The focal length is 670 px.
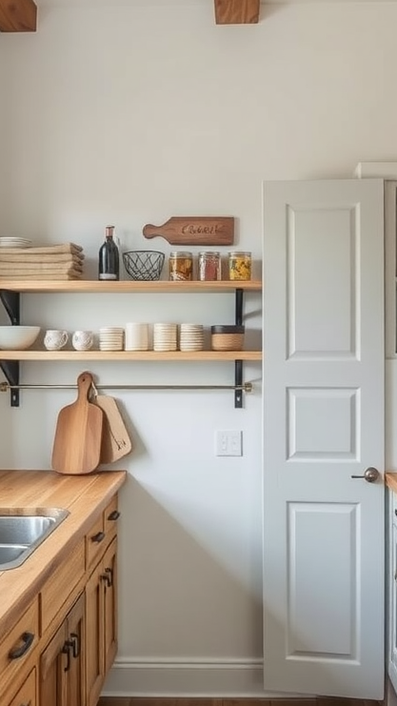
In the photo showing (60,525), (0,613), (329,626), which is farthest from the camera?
(329,626)

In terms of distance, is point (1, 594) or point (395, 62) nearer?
point (1, 594)

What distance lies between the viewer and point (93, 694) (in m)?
2.24

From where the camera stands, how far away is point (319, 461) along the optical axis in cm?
249

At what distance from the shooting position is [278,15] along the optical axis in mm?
2746

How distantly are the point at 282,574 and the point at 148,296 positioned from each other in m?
1.21

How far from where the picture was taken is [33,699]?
1.60 metres

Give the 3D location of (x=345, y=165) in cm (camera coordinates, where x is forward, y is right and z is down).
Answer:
(270, 59, -76)

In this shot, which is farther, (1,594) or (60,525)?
(60,525)

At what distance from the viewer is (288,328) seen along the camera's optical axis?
8.22 ft

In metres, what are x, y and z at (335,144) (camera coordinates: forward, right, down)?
(2.71, 0.55, -0.84)

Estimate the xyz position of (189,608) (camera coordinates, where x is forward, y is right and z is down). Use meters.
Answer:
(2.71, -0.04, 1.05)

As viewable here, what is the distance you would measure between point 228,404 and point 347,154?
1.12 m

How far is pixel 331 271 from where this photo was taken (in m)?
2.48

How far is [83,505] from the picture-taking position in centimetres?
220

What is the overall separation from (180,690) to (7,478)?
1115mm

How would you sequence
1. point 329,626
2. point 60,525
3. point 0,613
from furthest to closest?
1. point 329,626
2. point 60,525
3. point 0,613

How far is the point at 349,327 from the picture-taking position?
2.48 m

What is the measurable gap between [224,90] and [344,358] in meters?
1.20

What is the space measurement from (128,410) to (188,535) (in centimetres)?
57

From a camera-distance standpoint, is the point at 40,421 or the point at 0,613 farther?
the point at 40,421

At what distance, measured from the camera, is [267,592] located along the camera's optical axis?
2504mm

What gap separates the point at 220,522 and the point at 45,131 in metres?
1.76
